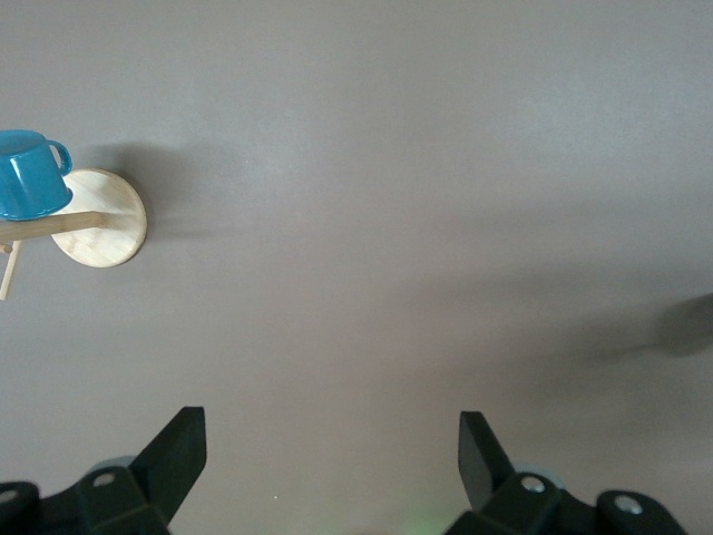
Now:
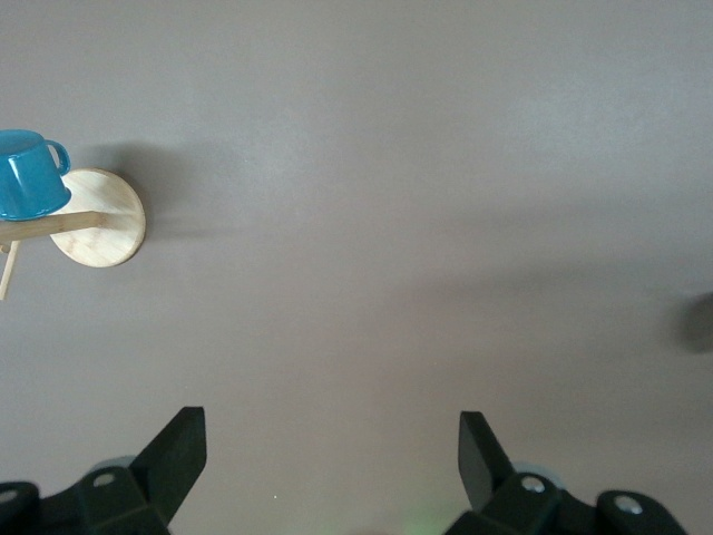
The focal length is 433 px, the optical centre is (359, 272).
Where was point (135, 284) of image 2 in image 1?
[136, 284]
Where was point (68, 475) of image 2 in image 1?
[68, 475]
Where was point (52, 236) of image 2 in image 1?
[54, 236]
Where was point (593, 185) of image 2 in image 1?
[593, 186]
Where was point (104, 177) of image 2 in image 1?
[105, 177]
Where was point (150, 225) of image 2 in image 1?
[152, 225]
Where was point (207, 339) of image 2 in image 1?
[208, 339]
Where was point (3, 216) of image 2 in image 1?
[5, 216]
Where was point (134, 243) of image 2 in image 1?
[135, 243]
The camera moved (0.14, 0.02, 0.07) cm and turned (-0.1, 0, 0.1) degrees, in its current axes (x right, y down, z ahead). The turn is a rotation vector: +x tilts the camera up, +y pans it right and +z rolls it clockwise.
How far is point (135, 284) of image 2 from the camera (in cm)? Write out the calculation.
Match in image 1: (136, 284)
Lens distortion: small
Without the rotation = (136, 284) rotated by (0.1, 0, -0.1) degrees = (136, 284)
Shift in x = 136 - 135 = 1 px, too small to triangulate
Depth by eye ≈ 60.0 cm
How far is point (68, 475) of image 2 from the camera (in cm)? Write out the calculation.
Match in image 1: (68, 475)
Lens distortion: small
Without the rotation = (68, 475) rotated by (0.1, 0, -0.1) degrees = (69, 475)
Shift in x = 69 - 68 = 1 px, too small to triangulate
Depth by eye ≈ 66.8 cm
